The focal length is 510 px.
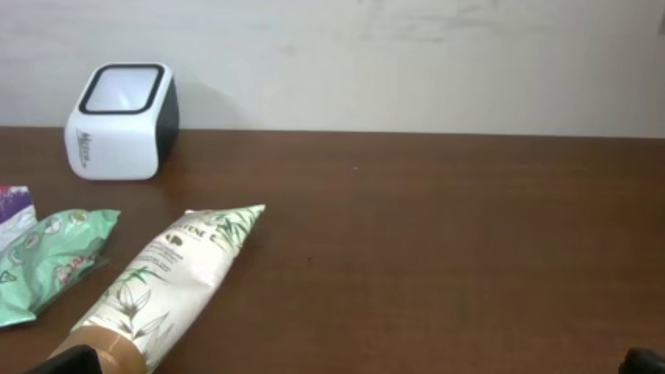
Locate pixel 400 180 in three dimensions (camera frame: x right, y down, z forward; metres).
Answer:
(0.071, -0.006, 0.522)

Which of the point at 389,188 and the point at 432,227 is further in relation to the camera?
the point at 389,188

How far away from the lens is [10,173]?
0.546 metres

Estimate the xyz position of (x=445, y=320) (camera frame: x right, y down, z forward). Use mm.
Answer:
(78, 92, 344)

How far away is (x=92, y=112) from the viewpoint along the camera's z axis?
1.687ft

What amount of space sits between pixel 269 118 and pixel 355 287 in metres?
0.322

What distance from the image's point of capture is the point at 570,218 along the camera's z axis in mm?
456

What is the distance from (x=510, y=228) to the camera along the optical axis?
0.441 meters

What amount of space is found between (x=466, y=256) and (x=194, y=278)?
0.213 metres

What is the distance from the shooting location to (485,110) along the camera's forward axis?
2.022 ft

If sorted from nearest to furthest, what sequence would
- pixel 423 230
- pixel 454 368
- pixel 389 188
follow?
pixel 454 368
pixel 423 230
pixel 389 188

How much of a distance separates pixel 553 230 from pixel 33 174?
1.720 ft

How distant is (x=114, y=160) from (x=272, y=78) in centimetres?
20.5

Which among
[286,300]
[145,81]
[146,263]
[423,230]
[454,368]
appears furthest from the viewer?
[145,81]

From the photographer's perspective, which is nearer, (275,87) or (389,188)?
(389,188)

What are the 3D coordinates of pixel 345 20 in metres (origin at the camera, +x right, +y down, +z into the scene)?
(0.016, -0.189, 0.574)

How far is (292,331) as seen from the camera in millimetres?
339

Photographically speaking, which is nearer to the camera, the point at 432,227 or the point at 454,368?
the point at 454,368

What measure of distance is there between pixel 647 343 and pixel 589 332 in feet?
0.118

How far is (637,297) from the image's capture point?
0.361 metres

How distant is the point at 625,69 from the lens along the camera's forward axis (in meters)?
0.582

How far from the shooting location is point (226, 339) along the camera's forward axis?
335 millimetres

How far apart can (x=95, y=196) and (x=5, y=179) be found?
0.380ft
